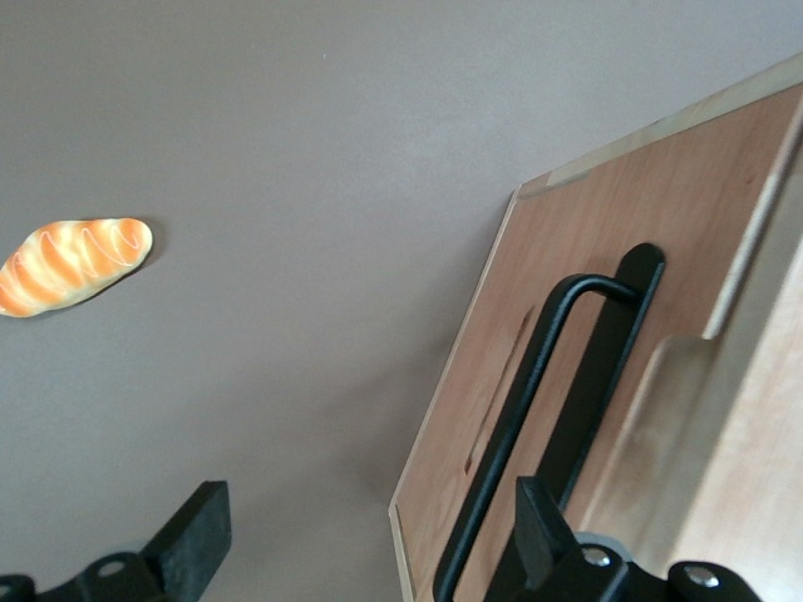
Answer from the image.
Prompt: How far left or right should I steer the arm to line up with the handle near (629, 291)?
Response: Right: 9.8 centimetres.

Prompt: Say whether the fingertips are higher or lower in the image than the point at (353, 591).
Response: Higher.

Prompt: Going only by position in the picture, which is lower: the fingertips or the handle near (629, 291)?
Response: The fingertips.

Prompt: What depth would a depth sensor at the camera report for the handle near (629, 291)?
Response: 18.5 centimetres.

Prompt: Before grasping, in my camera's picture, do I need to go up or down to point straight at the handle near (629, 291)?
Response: Up.

